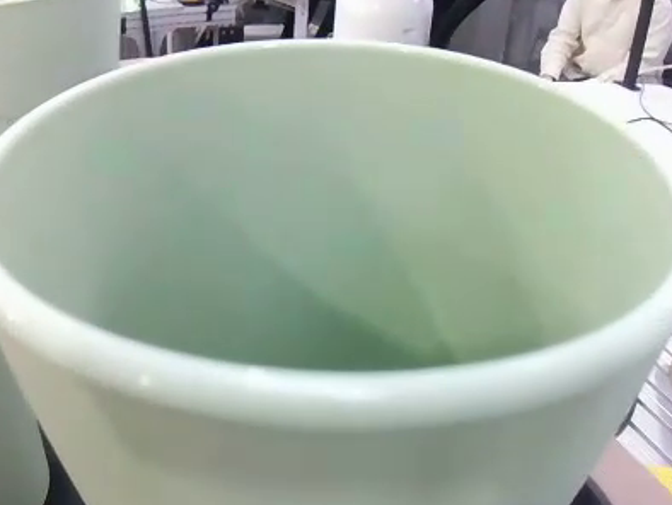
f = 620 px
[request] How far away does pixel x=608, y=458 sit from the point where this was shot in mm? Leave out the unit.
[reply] 244
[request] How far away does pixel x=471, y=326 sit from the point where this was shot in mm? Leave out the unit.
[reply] 114
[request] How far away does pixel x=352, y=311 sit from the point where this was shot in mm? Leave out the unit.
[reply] 125
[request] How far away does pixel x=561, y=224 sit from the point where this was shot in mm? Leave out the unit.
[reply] 92
